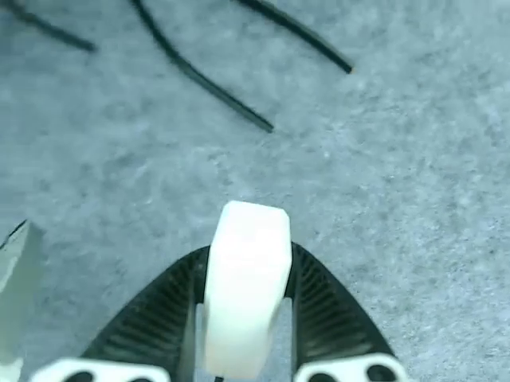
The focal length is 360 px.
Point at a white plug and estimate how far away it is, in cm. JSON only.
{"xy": [250, 252], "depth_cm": 9.6}
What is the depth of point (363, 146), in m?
0.183
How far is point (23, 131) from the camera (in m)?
0.180
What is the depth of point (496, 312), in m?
0.222
